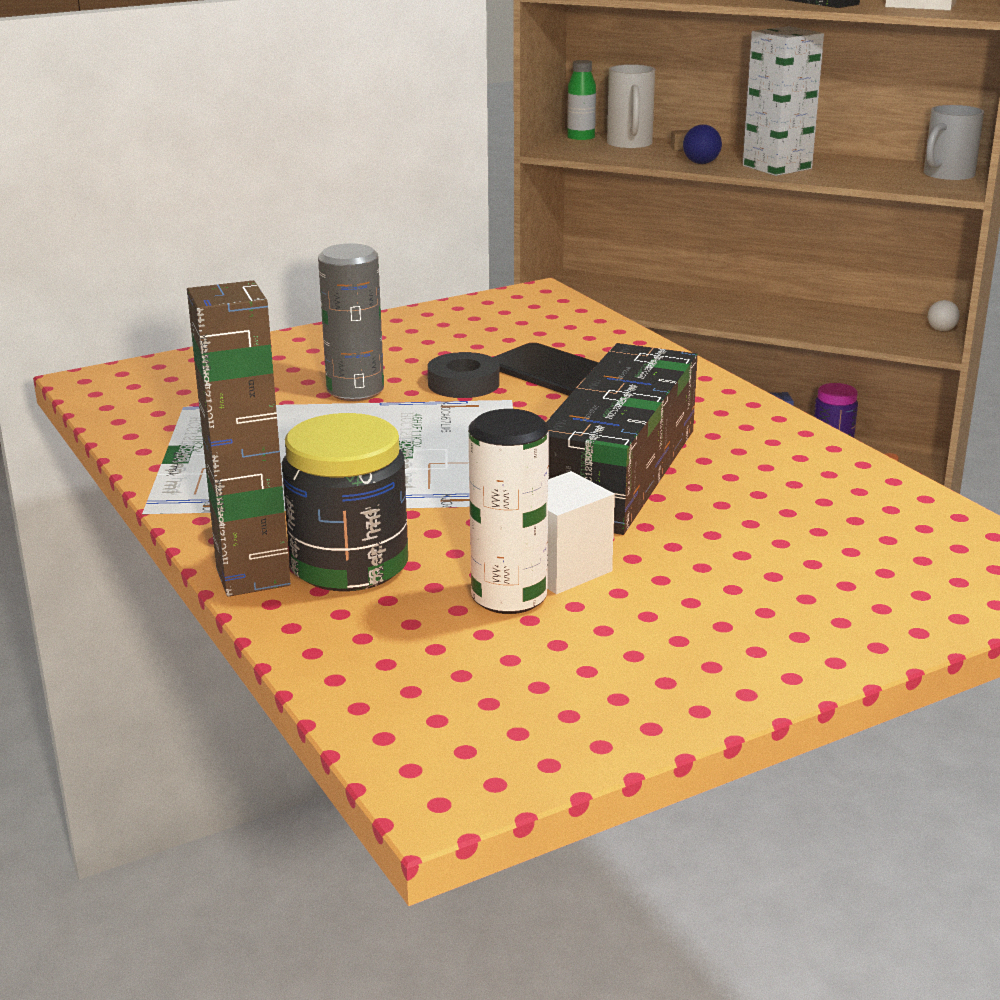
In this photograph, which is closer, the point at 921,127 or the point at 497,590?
the point at 497,590

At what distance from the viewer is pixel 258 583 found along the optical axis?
105.0 cm

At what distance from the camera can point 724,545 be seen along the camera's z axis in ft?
3.639

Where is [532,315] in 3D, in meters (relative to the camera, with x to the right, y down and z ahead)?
(0.034, -0.192, 1.556)

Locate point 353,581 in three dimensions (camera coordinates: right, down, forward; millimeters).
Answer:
(-102, 57, 1043)

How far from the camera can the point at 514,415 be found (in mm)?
993

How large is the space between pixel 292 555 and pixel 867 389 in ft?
5.040

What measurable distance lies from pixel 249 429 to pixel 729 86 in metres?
1.494

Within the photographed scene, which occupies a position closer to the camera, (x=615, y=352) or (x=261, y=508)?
(x=261, y=508)

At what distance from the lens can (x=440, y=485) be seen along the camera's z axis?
3.941 ft

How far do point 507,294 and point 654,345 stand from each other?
21.2cm

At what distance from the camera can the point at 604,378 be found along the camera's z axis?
1.209 meters

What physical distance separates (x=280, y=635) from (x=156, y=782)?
95.2cm

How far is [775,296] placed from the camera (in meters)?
2.379

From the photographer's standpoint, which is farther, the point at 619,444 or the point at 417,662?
the point at 619,444

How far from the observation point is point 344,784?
2.822 ft

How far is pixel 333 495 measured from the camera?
1012 millimetres
